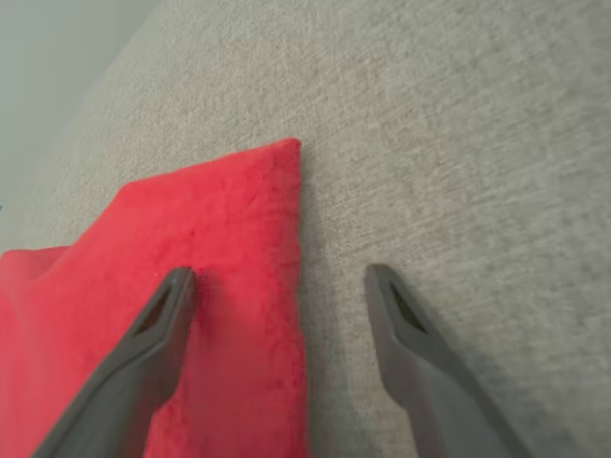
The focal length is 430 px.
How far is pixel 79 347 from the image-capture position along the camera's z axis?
0.122 metres

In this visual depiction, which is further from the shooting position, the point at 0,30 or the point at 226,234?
the point at 0,30

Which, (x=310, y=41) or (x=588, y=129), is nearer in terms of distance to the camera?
(x=588, y=129)

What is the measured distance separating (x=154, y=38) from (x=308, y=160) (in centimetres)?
18.1

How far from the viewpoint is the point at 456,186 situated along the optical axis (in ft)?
0.308

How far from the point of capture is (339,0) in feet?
0.447

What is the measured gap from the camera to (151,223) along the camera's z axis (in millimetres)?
127

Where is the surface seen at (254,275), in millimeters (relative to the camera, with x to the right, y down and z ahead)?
(-13, 12, 106)

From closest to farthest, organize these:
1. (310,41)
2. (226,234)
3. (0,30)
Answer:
(226,234) < (310,41) < (0,30)

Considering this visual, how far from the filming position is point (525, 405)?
7.5 centimetres

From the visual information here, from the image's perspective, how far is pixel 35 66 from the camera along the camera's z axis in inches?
26.47

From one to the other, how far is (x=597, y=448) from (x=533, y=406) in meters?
0.010

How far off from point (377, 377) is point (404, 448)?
0.58 inches

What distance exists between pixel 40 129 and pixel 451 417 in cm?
95.7

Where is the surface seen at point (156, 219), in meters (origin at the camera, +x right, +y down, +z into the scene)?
(-0.045, -0.003, 0.126)

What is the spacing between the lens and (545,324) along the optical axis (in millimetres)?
77

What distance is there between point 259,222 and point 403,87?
0.049 metres

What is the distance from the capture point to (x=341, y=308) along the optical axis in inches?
4.09

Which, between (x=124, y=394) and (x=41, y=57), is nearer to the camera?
(x=124, y=394)

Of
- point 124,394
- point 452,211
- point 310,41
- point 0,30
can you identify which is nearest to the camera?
point 124,394

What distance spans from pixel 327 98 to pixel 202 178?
0.043 meters

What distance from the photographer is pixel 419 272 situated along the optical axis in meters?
0.094

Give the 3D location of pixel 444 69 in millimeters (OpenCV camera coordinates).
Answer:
(32, -37, 104)
